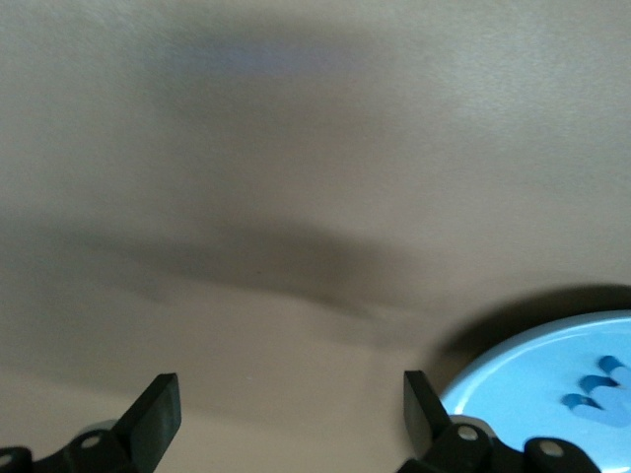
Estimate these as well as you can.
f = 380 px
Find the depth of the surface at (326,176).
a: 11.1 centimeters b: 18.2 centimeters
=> b
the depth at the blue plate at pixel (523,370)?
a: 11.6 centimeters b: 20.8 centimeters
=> b
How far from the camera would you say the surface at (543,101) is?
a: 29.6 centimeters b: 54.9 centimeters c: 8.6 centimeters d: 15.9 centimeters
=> d
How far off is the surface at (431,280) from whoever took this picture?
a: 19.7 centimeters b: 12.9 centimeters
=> a
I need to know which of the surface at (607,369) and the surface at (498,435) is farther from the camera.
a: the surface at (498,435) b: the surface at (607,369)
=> a
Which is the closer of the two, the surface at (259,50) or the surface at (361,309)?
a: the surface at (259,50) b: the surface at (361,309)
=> a
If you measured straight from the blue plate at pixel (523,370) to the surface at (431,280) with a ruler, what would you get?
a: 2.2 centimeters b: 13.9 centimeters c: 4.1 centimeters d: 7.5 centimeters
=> d
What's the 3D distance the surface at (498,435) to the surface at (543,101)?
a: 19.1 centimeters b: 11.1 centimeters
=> a
